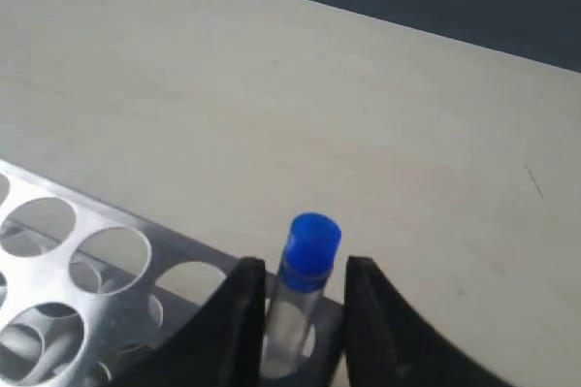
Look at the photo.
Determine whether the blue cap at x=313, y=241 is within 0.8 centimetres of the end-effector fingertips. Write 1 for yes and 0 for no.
0
